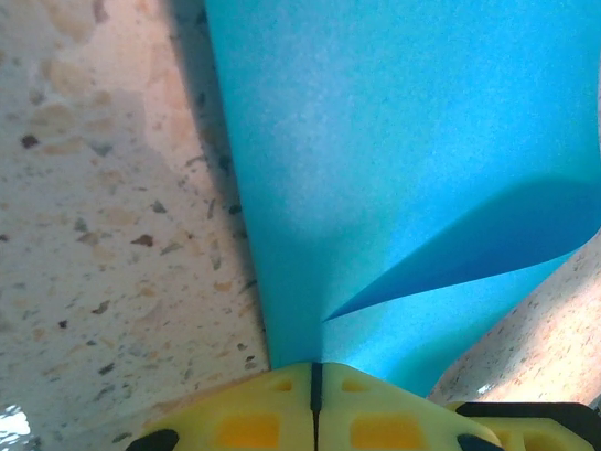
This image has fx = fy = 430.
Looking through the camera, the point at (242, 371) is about 81mm away.
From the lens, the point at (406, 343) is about 111mm away.
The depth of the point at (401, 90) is 73mm.
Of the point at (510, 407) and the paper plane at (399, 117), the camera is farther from the point at (510, 407).
